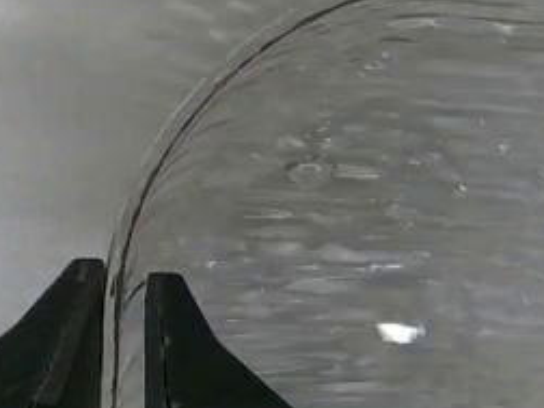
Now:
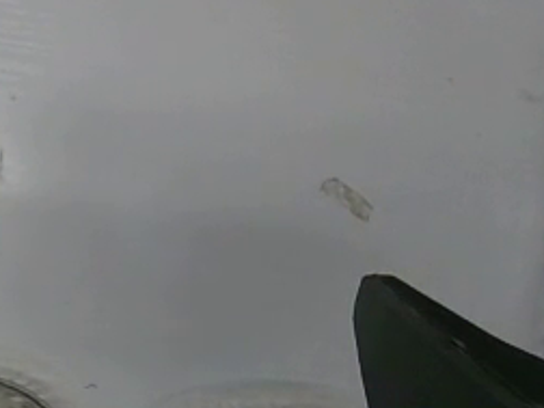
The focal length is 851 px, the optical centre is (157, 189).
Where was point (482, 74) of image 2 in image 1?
out of view
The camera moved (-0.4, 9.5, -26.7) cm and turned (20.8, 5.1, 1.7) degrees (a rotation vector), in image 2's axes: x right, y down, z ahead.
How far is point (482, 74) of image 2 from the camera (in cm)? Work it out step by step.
In image 1: out of view, so can't triangulate
Depth: about 44.1 cm
